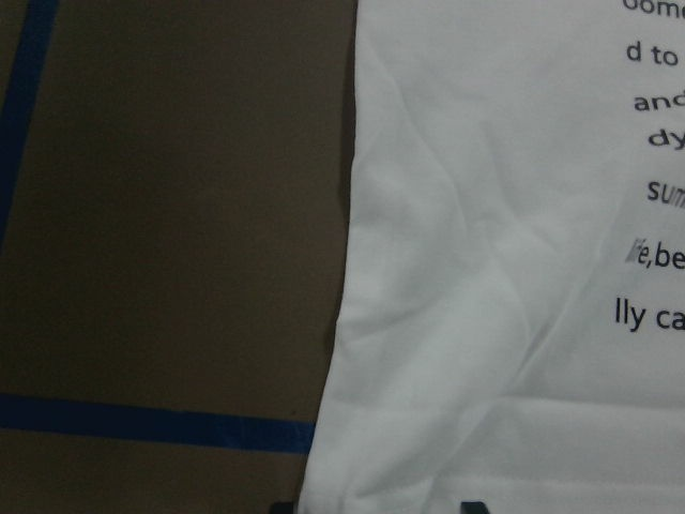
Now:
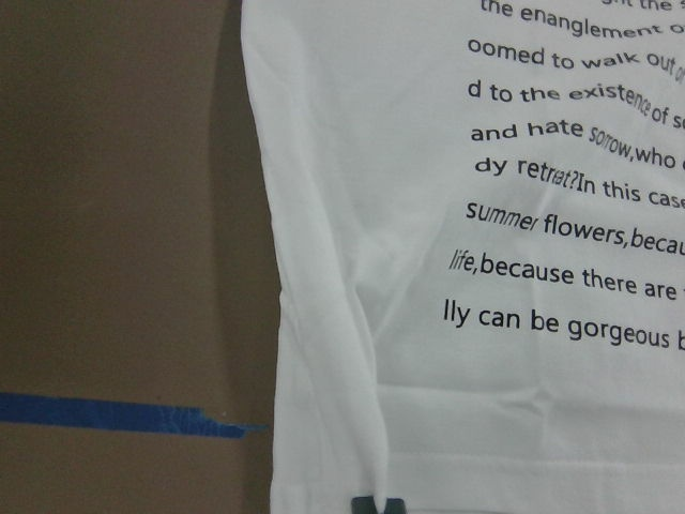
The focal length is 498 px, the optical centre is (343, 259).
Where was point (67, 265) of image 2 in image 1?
[190, 262]
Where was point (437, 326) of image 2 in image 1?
[608, 330]
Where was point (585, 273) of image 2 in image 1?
out of view
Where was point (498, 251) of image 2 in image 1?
[675, 239]
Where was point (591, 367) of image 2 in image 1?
out of view
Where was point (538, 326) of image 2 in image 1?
out of view
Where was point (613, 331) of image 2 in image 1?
out of view
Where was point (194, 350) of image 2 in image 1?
[330, 358]
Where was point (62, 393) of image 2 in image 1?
[189, 407]
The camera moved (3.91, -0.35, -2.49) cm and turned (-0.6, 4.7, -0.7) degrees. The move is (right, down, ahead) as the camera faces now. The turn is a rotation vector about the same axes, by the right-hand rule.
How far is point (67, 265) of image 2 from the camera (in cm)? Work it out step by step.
Same point in image 1: (190, 262)
Lens distortion: small
With the camera's turn undone = (190, 262) rotated by (0.6, -4.7, 0.7) degrees = (144, 255)
Parallax in x = 144 - 67 = 77 px
Pixels from centre = 144 - 343 = -199 px
Depth = (focal length * move right - pixels from centre * move ahead) / parallax = (498 * 3.91 - (-199) * (-2.49)) / 77 = (1947.18 - 495.51) / 77 = 1451.67 / 77 = 18.9 cm
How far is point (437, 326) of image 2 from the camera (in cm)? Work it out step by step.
Same point in image 1: (608, 330)
Lens distortion: small
With the camera's turn undone = (608, 330) rotated by (0.6, -4.7, 0.7) degrees = (557, 325)
Parallax in x = 557 - 437 = 120 px
Pixels from centre = 557 - 343 = 214 px
Depth = (focal length * move right - pixels from centre * move ahead) / parallax = (498 * 3.91 - 214 * (-2.49)) / 120 = (1947.18 - (-532.86)) / 120 = 2480.04 / 120 = 20.7 cm
